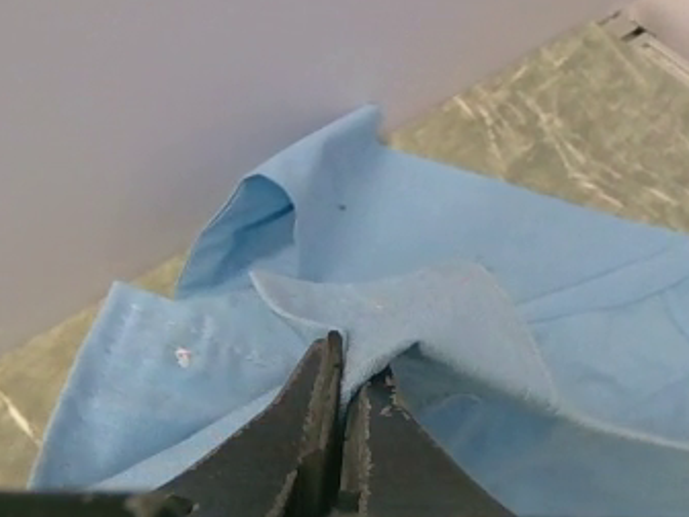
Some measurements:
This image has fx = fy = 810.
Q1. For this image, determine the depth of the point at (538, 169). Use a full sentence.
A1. In camera coordinates, the point at (538, 169) has a depth of 60.5 centimetres.

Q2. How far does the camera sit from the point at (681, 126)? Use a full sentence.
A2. The point at (681, 126) lies at roughly 62.8 centimetres from the camera.

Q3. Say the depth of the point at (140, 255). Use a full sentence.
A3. The estimated depth of the point at (140, 255) from the camera is 54.4 centimetres.

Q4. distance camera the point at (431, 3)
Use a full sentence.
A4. The depth of the point at (431, 3) is 55.5 centimetres.

